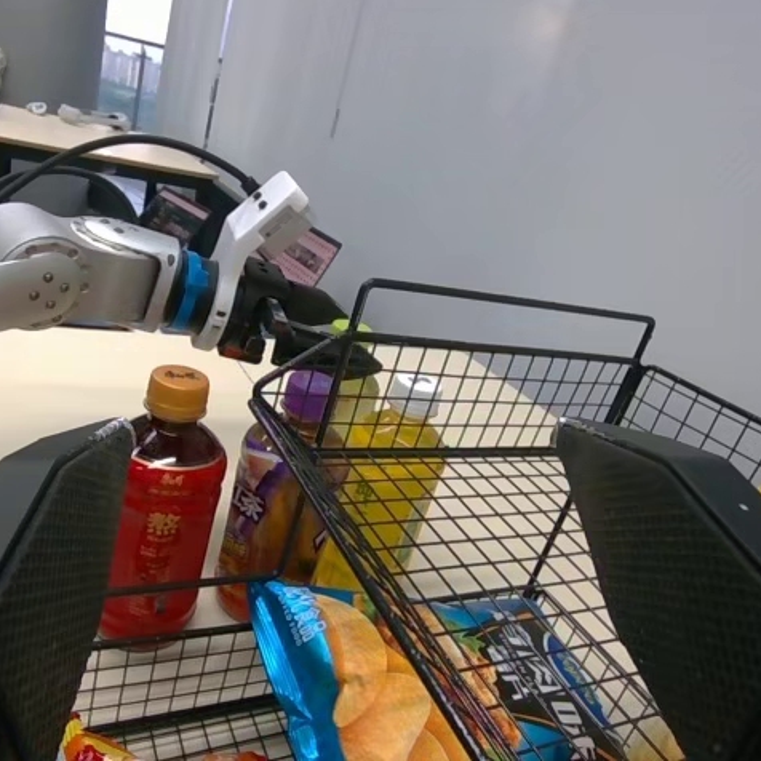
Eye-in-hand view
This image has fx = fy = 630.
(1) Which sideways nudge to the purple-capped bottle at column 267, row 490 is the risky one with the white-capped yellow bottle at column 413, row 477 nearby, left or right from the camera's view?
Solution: Right.
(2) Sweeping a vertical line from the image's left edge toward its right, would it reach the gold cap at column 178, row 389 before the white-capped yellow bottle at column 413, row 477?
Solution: Yes.
